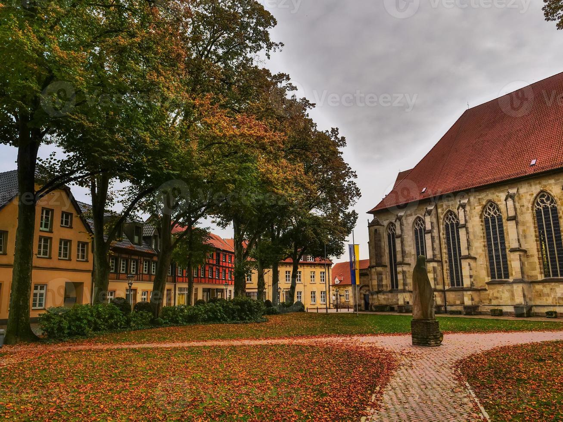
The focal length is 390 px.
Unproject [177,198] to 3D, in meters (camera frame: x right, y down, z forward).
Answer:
(-4.96, -0.58, 18.58)

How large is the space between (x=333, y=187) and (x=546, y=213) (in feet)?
46.6

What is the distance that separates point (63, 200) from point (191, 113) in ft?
52.5

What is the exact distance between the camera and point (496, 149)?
97.2ft

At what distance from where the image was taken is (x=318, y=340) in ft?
45.6

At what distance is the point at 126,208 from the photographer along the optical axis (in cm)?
1991

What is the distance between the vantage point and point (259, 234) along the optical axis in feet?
93.8

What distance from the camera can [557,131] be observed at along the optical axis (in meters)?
26.2

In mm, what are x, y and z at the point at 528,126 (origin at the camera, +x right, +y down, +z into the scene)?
(18056, -6160, 28562)

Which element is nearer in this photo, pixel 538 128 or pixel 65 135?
pixel 65 135

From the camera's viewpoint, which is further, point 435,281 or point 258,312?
point 435,281

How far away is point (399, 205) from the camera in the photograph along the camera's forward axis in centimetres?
3500

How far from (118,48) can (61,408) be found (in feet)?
41.3

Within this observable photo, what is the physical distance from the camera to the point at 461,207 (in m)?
29.6

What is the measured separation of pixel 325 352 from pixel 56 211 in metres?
24.3

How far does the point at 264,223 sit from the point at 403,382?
1959 cm

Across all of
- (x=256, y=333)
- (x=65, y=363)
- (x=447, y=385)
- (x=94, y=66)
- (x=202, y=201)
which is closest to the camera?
(x=447, y=385)

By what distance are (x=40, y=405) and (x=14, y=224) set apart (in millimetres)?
21971

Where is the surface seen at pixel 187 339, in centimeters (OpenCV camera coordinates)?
(-339, 464, 1405)

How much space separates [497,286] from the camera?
1064 inches

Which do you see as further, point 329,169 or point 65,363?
point 329,169

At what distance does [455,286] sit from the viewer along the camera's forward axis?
30.3m

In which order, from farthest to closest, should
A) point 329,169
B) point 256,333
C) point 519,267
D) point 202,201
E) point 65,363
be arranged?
point 329,169, point 519,267, point 202,201, point 256,333, point 65,363
